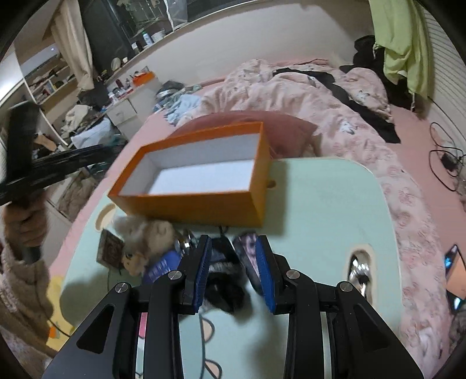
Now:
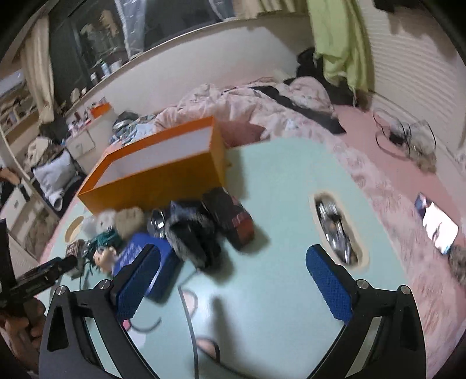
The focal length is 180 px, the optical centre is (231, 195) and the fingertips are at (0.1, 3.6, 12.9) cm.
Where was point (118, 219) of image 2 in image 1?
[148, 233]
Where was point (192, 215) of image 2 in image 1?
[219, 266]
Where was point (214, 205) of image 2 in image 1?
[244, 252]
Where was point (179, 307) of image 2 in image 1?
[197, 330]
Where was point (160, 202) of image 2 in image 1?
[192, 220]
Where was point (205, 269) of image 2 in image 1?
[227, 311]
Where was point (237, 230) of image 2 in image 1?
[262, 287]
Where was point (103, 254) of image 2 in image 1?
[132, 259]
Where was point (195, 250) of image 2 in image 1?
[220, 306]
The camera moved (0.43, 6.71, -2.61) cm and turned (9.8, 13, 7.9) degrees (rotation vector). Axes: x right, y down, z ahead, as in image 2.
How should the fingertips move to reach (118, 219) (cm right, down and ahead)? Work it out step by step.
In image 1: (148, 233)
Lens distortion: large, but it mostly cancels out here
Without the rotation = (148, 233) rotated by (-9.8, -13, -7.9) degrees = (94, 292)
Parallax in y = 292 - 219 = 73 px
Pixels from centre = 292 - 195 = 97 px
Depth = (focal length * move down - pixels from centre * move ahead) / parallax = (180 * 6.71 - 97 * (-2.61)) / 73 = (1207.8 - (-253.17)) / 73 = 1460.97 / 73 = 20.0 cm
Right of the camera: about -14.8 cm
Down from the camera: about 3.2 cm
From the fingertips = (right, down, depth) - fingertips = (-14.8, 3.2, 20.0) - (0.1, 3.6, 12.9) = (-14.9, -0.4, 7.1) cm
Would the fingertips close on that exact spot? no
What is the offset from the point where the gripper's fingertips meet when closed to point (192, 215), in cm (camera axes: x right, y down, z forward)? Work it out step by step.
In image 1: (219, 266)
Lens distortion: small
Without the rotation = (219, 266) rotated by (-9.8, -13, -7.9) degrees = (187, 312)
Parallax in y = 312 - 215 = 97 px
Pixels from centre = 312 - 195 = 117 px
Depth = (focal length * move down - pixels from centre * move ahead) / parallax = (180 * 6.71 - 117 * (-2.61)) / 97 = (1207.8 - (-305.37)) / 97 = 1513.17 / 97 = 15.6 cm
Right of the camera = (x - centre x) * depth / focal length = (192 - 231) * 15.6 / 180 = -3.4 cm
Down from the camera = (y - centre y) * depth / focal length = (215 - 195) * 15.6 / 180 = 1.7 cm
From the fingertips = (right, down, depth) - fingertips = (-3.4, 1.7, 15.6) - (0.1, 3.6, 12.9) = (-3.5, -1.9, 2.7) cm
Would the fingertips close on that exact spot? no
